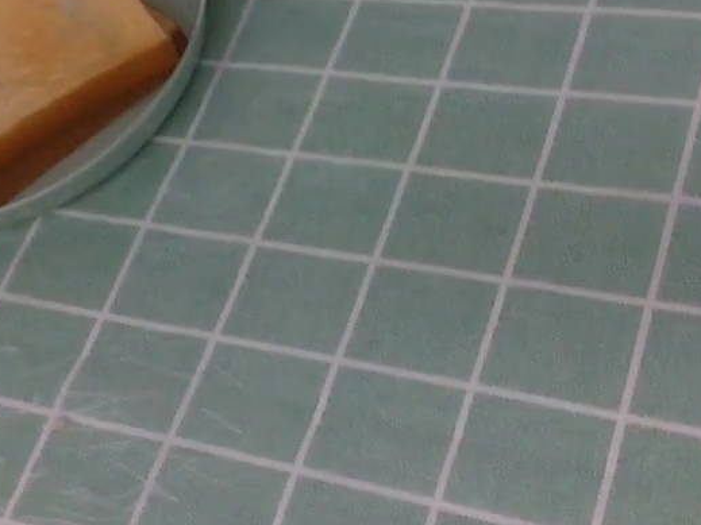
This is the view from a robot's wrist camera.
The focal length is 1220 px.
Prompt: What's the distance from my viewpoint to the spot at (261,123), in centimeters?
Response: 48.3 cm

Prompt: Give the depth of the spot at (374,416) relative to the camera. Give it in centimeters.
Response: 40.0 cm

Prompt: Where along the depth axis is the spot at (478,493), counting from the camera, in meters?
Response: 0.376 m

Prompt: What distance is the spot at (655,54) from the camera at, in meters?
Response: 0.441 m

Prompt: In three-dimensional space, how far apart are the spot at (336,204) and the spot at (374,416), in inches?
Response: 3.5 in

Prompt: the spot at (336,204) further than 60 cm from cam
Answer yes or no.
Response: No

